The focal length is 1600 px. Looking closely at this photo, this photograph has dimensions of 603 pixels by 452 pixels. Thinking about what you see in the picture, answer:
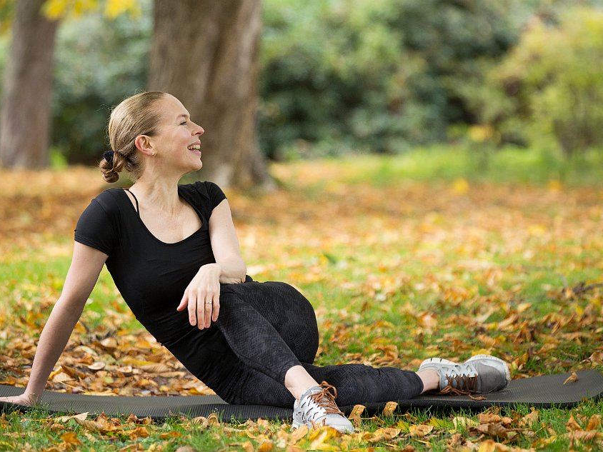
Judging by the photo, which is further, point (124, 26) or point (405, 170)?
point (124, 26)

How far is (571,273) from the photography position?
1290cm

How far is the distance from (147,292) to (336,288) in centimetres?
576

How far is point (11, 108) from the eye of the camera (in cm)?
3310

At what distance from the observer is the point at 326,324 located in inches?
408

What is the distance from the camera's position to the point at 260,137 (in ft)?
127

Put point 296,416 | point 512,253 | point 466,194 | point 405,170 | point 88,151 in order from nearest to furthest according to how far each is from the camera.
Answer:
point 296,416
point 512,253
point 466,194
point 405,170
point 88,151

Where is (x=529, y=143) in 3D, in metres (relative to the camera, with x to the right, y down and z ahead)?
(5.27, -1.90, 37.03)

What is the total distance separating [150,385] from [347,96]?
32097 mm

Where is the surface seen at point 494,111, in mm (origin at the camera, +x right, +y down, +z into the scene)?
(4107, -2445, 34092)

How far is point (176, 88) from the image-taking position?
1945 cm

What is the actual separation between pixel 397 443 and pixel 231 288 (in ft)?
3.44

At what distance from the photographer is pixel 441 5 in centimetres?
4153

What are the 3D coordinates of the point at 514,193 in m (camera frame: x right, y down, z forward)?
(3.33, -0.52, 25.14)

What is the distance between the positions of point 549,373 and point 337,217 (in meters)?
12.6

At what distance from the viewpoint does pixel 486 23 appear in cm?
4153

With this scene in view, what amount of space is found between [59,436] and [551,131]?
24.0 metres

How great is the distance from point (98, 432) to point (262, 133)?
32673 millimetres

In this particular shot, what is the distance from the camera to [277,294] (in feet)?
22.8

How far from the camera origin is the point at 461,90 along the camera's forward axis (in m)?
36.6

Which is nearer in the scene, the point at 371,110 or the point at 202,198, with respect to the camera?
the point at 202,198

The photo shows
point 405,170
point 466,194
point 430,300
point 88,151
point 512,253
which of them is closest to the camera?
point 430,300

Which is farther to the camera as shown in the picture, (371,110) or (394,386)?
(371,110)
